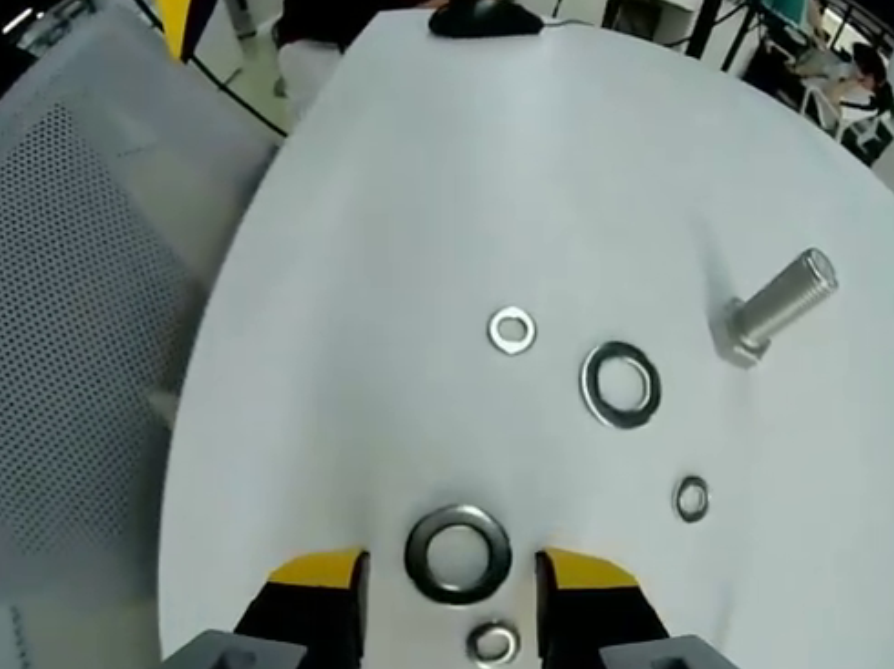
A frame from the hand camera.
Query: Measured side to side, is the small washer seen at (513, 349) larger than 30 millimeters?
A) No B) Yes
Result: A
